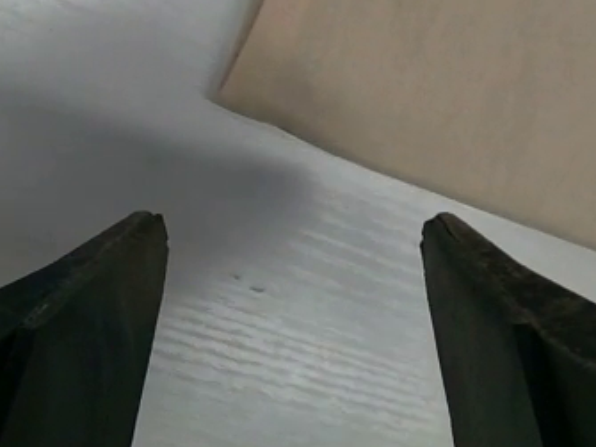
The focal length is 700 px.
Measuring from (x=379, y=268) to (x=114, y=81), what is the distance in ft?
0.27

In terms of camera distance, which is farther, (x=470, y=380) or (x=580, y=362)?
(x=470, y=380)

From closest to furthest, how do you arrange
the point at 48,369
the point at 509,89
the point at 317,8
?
1. the point at 48,369
2. the point at 317,8
3. the point at 509,89

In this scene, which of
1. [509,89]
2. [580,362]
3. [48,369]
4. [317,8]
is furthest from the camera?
[509,89]

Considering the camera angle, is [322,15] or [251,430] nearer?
[322,15]

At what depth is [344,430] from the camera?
0.19 meters

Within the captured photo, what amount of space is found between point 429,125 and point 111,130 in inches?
3.15

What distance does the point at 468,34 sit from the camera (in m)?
0.18

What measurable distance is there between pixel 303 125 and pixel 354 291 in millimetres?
46

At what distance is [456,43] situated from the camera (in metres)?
0.18

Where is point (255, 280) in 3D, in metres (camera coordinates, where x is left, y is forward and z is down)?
(0.011, 0.176, 0.014)

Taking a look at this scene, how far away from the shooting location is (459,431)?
12.6 centimetres

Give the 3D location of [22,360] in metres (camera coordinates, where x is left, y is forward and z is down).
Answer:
(0.033, 0.087, 0.016)

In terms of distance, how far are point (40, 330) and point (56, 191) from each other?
0.07 metres

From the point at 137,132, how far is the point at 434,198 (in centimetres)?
7.9

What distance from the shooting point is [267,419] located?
18.6 centimetres

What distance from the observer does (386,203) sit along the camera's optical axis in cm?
18.2

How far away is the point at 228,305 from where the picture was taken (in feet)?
0.58

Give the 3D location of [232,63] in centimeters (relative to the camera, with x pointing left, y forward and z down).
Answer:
(1.6, 16.2, -3.8)

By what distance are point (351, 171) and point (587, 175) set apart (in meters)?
0.07

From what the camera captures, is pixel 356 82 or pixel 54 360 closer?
pixel 54 360

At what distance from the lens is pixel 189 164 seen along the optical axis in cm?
16.5

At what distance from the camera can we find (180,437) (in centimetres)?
18.0
